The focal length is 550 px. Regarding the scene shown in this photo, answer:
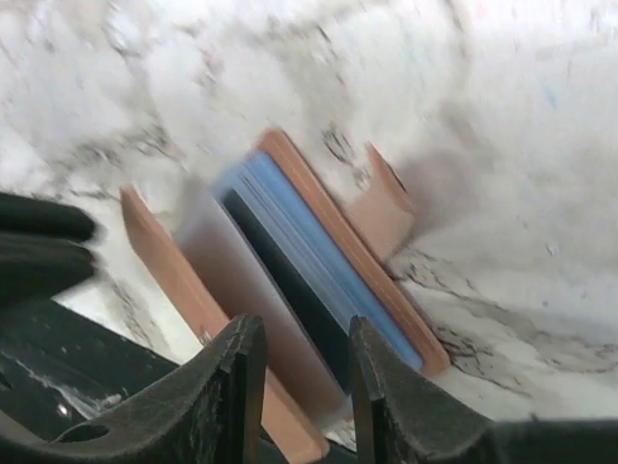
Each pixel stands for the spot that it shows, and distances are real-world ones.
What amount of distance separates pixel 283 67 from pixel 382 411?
139 mm

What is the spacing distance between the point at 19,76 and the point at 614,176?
0.916 feet

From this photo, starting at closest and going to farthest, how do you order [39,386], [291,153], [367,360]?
[367,360] → [291,153] → [39,386]

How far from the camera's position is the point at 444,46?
157 millimetres

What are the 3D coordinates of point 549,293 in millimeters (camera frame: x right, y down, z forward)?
(70, 18, 157)

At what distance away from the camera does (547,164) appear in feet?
0.487

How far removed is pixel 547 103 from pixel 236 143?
11.3 cm

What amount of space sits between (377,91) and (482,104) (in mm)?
34

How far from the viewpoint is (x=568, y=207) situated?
0.487ft

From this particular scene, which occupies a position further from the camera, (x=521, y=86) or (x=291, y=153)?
(x=291, y=153)

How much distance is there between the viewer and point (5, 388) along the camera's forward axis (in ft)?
1.341

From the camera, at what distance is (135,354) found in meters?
0.297

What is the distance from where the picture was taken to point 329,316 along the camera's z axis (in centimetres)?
18.8

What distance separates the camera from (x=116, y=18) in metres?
0.234

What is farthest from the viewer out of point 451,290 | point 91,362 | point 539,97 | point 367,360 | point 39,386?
point 39,386

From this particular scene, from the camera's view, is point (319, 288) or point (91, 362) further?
point (91, 362)

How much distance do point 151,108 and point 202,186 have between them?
41 millimetres

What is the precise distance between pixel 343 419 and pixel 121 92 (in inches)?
6.56

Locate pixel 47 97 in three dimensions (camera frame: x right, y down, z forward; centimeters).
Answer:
(-13.0, -6.6, 27.9)

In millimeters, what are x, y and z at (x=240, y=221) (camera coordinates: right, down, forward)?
(-24, -3, 199)

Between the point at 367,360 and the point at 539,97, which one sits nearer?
the point at 367,360

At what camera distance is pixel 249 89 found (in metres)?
0.202

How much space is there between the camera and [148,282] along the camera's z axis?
27.3 cm
